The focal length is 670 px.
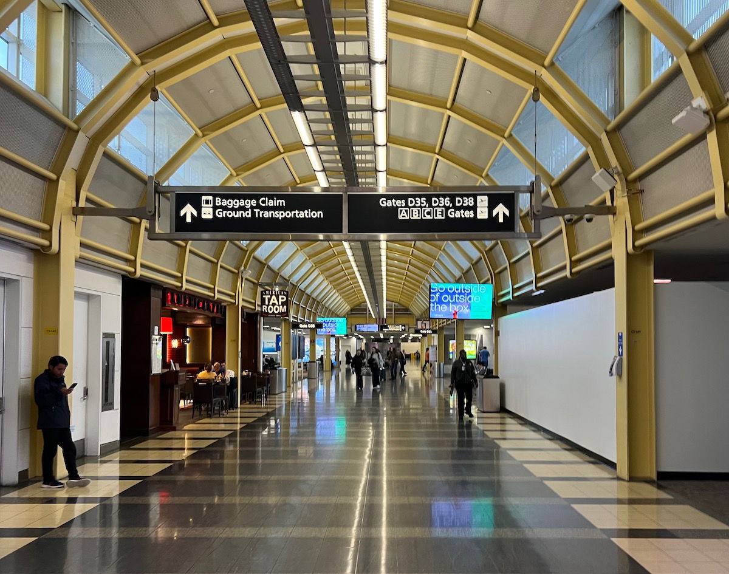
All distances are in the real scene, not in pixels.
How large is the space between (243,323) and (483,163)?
11.6 metres

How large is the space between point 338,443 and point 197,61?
6.66 metres

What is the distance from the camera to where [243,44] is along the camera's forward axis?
29.5 feet

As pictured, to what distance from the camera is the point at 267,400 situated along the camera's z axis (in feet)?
69.6

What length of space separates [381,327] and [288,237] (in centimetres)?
3922

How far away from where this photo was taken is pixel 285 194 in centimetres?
775

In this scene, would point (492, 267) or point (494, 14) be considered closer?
point (494, 14)

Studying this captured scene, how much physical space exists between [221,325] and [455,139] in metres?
10.5

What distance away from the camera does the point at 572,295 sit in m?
16.7

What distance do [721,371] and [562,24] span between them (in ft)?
15.9

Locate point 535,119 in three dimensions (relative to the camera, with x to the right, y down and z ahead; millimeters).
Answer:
(2592, -2542, 10102)

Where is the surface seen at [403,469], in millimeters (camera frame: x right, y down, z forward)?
(545, 2536, 9273)

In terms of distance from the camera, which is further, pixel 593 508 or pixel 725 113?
pixel 593 508

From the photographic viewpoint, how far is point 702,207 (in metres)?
6.70

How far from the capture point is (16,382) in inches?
326

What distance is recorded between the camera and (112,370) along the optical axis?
11.3 m

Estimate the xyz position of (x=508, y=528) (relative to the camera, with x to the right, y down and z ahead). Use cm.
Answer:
(135, 225, 623)

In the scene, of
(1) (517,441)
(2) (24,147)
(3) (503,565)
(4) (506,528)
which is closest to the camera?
(3) (503,565)

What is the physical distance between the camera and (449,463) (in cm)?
977

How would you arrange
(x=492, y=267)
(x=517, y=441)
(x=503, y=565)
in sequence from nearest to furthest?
(x=503, y=565), (x=517, y=441), (x=492, y=267)

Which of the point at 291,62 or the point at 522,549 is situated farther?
the point at 291,62

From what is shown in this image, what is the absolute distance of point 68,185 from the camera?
345 inches

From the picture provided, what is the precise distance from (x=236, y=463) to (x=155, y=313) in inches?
175
